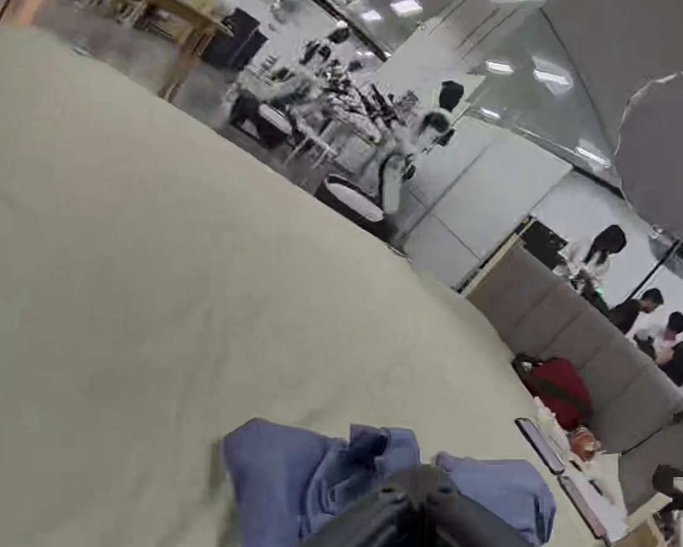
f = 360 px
### If I'm looking through this camera, how far away is the spot at pixel x=550, y=378?
(1) 0.65 m
(2) 0.45 m
(3) 0.31 m
(4) 0.93 m
4

### Compare the depth of the spot at pixel x=231, y=354 and the spot at pixel x=521, y=356. Which is farther?
(1) the spot at pixel x=231, y=354
(2) the spot at pixel x=521, y=356
2

### How far away does the spot at pixel x=318, y=373 sit from the point where this was shot?
(1) 0.40 m
(2) 0.27 m
1

### Tell me the distance from the camera to the spot at pixel x=627, y=417.
(1) 0.12 m
(2) 0.76 m
(3) 0.41 m
(4) 0.22 m
2

### Straight-line distance, the spot at pixel x=550, y=378 to the spot at pixel x=231, y=354?
(1) 0.24 m
(2) 0.12 m
(3) 0.98 m
(4) 0.49 m
3

### Is the spot at pixel x=543, y=72 nearer the camera than the spot at pixel x=560, y=357, or is it the reverse?
(1) the spot at pixel x=543, y=72
(2) the spot at pixel x=560, y=357
2

### Tell me the distance between the spot at pixel x=318, y=373 and the spot at pixel x=543, y=72.
(1) 9.12 m
(2) 13.04 m
1

